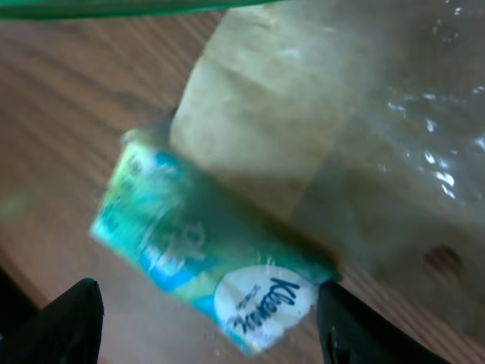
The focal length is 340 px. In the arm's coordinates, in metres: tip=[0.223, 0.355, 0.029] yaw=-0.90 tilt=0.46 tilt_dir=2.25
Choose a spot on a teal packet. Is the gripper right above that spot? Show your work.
Teal packet: pixel (224, 258)
Spot straight below the gripper: (232, 275)
Gap right in the picture ≈ -0.005 m
Gap up in the picture ≈ 0.004 m
Picture right, in the arm's axes = (cos(yaw), sin(yaw)) = (cos(-0.90), sin(-0.90)) = (0.622, -0.783)
Picture up, in the arm's axes = (-sin(yaw), cos(yaw)) = (0.783, 0.622)
Move = gap right × picture right + gap up × picture up = -0.005 × (0.622, -0.783) + 0.004 × (0.783, 0.622) = (0.000, 0.006) m
Target = tip + move = (0.223, 0.355) + (0.000, 0.006) = (0.223, 0.361) m
Distance to move = √(0.000² + 0.006²) = 0.006 m
Lined up (within 0.02 m)? 0.006 < 0.02, so yes
